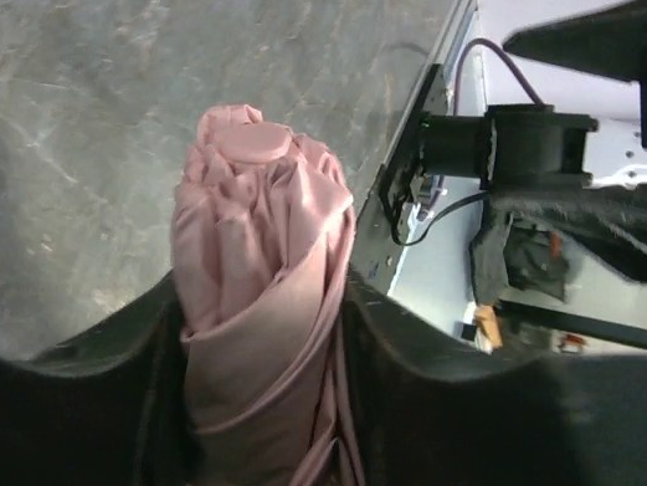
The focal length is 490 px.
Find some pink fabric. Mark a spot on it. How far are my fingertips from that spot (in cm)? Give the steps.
Where the fingertips would meet: pixel (265, 257), depth ~ 14.9 cm
Pink fabric: pixel (262, 231), depth ~ 10.5 cm
Ahead = object depth - fingertip depth = 10.5 - 14.9 = -4.4 cm
Right of the fingertips ~ 0.0 cm
Down from the fingertips ~ -1.1 cm
Straight-line distance = sqrt(ahead**2 + right**2 + down**2) = sqrt((-4.4)**2 + 0.0**2 + (-1.1)**2) = 4.5 cm
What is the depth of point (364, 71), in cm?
39.8
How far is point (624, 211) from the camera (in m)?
0.186
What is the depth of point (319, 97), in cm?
33.9
